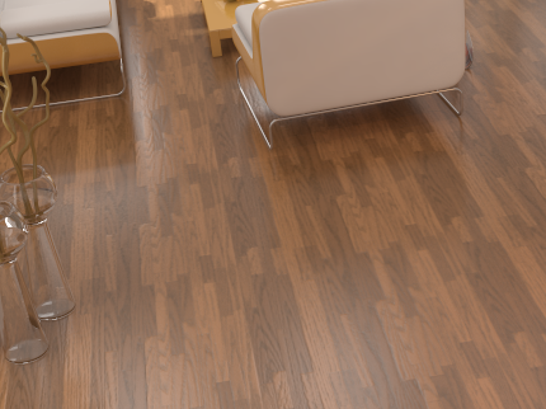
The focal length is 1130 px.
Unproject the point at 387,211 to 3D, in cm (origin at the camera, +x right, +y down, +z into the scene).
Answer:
(46, 3, 445)

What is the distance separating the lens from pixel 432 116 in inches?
204

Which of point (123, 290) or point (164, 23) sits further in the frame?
point (164, 23)

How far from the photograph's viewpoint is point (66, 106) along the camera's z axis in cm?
570

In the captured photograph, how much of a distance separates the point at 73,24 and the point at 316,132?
53.5 inches

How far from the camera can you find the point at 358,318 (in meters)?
3.83

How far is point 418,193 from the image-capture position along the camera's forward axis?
14.9 ft

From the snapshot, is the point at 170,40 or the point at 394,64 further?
the point at 170,40

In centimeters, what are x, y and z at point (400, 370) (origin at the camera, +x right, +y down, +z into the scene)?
(41, 53, 355)

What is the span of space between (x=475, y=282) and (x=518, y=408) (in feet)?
2.32

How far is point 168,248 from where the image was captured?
4.37 m

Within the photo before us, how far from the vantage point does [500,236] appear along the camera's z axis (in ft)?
13.8

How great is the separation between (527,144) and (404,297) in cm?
129

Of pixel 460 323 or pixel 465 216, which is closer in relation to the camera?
pixel 460 323

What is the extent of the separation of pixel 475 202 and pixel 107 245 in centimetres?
146

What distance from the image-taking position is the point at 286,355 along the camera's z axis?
12.1 feet

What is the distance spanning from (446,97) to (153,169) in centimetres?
145

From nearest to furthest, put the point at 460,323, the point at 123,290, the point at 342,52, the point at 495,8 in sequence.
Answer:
1. the point at 460,323
2. the point at 123,290
3. the point at 342,52
4. the point at 495,8

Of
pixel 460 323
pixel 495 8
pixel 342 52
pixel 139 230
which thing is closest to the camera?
pixel 460 323

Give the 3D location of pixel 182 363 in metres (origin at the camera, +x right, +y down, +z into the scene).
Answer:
(-0.30, 0.52, 3.70)

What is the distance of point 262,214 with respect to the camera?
4.53 m

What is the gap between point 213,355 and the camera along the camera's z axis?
12.2 feet

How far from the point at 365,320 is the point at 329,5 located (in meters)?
1.54
